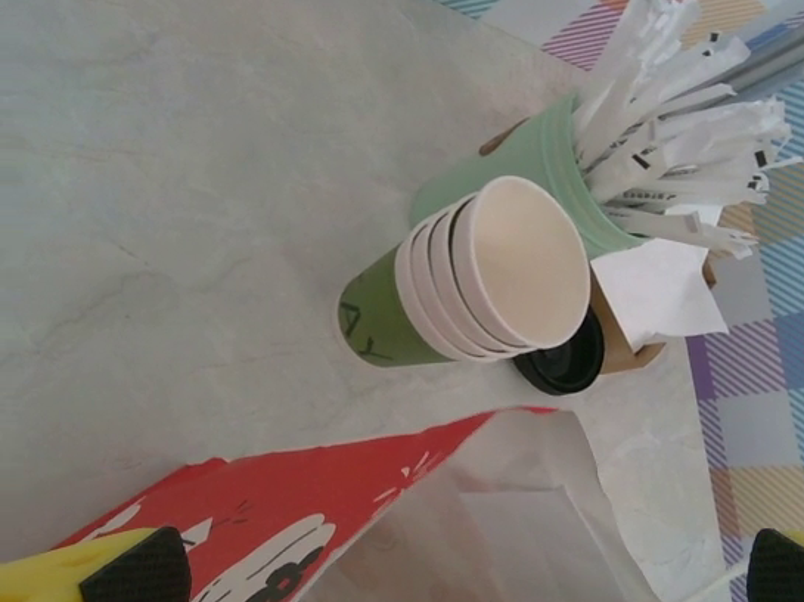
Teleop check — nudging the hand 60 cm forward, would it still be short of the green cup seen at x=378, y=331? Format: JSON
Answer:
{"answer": false}
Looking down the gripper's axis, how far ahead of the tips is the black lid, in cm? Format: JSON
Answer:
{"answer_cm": 37.3}
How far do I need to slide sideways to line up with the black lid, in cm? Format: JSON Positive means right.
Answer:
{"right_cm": 8.6}
